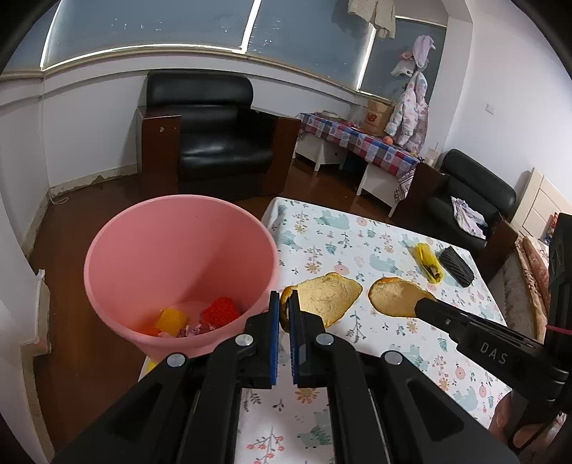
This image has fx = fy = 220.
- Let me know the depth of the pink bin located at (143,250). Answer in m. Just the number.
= 0.276
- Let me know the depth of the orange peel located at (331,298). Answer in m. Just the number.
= 0.143
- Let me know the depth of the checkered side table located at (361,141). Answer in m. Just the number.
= 1.624
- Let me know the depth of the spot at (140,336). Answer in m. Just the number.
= 0.133
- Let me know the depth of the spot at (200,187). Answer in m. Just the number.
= 1.077
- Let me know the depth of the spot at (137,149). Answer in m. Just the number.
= 0.989
